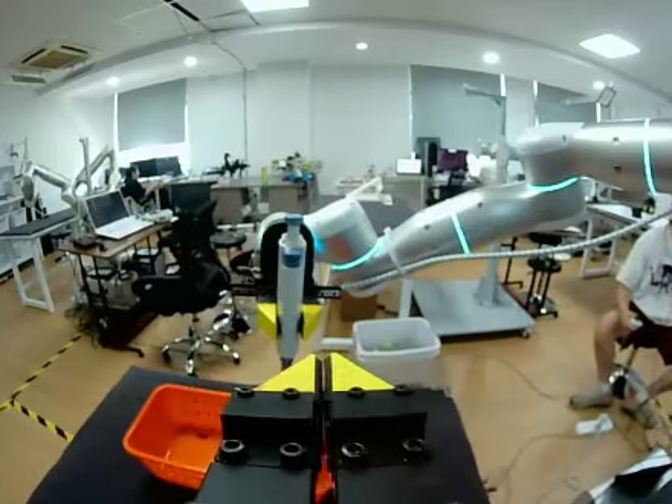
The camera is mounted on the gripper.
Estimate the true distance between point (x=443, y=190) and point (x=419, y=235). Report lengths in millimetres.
approx 4170 mm

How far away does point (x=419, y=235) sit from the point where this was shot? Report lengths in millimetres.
Depth: 532 mm.

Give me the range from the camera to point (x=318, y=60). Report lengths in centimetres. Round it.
428 cm from the camera.

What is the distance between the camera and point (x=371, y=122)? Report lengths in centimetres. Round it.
The depth is 471 cm.

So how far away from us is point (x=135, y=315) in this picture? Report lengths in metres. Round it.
Its depth is about 2.16 m.

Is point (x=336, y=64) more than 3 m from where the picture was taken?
Yes.

